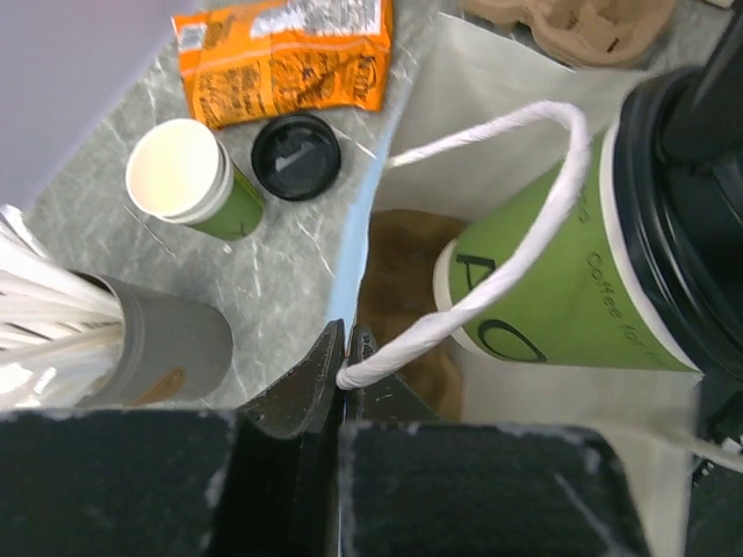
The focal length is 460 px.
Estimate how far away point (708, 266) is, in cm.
9.6
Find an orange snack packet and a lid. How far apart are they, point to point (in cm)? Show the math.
Orange snack packet: pixel (269, 58), depth ≈ 49.1 cm
Lid: pixel (295, 156), depth ≈ 48.4 cm
Gap across the image ≈ 11.3 cm
Depth gap = 49.1 - 48.4 = 0.7 cm
Total distance = √(gap across the image² + depth gap²) = √(11.3² + 0.7²) = 11.3 cm
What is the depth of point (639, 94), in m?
0.113
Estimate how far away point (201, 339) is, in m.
0.425
